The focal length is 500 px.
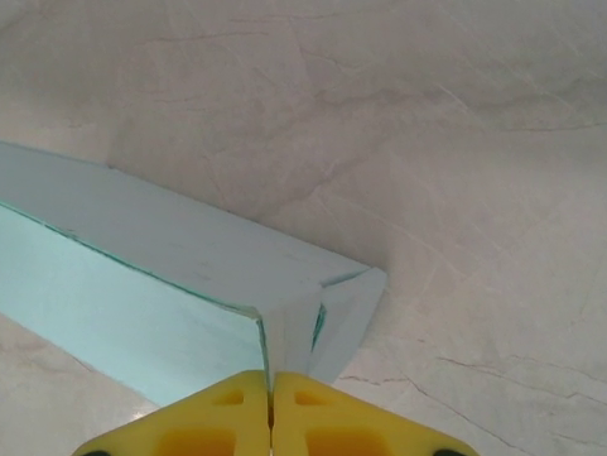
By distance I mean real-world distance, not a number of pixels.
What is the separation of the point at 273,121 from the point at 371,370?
0.120 m

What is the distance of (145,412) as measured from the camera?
0.245 m

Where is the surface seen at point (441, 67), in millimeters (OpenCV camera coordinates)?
(58, -68, 212)

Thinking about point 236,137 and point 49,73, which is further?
point 49,73

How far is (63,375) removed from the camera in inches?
10.10

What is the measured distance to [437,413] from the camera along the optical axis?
0.212 meters

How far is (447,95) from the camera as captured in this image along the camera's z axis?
21.2 cm

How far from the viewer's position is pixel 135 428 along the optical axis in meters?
0.069

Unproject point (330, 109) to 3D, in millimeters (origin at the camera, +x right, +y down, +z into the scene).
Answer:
(12, -54, 224)

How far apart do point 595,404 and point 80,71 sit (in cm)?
28.3

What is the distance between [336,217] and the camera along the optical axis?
0.223 metres

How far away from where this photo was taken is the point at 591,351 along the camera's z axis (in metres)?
0.198

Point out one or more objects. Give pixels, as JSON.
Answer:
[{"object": "box", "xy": [91, 248]}]

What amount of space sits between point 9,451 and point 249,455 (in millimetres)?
272

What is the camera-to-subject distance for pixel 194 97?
24.0cm

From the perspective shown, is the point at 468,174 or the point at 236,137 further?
the point at 236,137

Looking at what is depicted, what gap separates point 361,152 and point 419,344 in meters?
0.085
